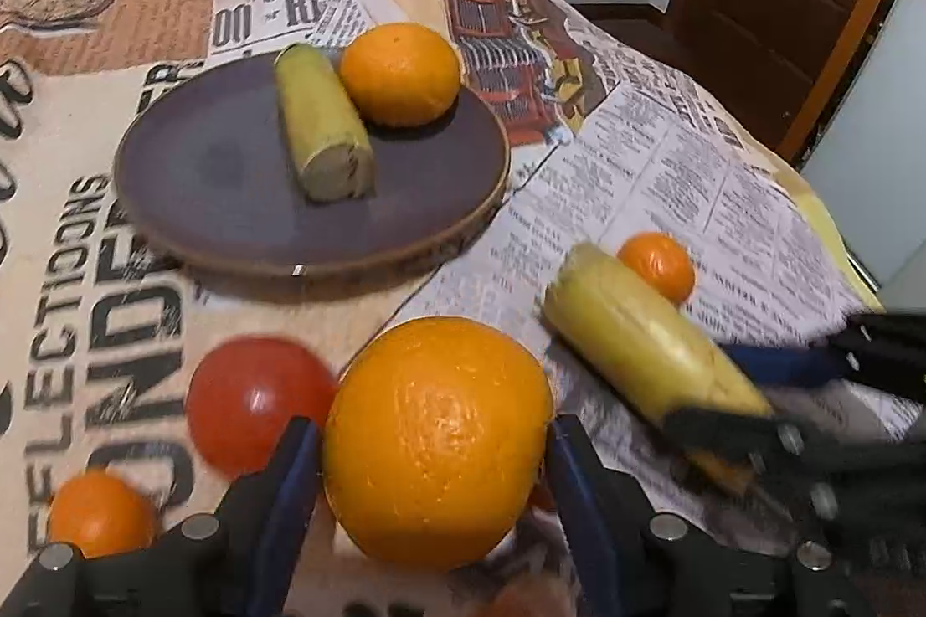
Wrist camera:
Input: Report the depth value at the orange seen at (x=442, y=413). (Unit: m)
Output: It's about 0.100 m away.
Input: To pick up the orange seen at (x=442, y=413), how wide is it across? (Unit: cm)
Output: Maybe 4.6 cm.
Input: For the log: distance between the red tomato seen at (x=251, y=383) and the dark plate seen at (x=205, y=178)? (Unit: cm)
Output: Approximately 13.6 cm.
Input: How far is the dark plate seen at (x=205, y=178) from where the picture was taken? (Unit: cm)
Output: Looks like 22.2 cm.
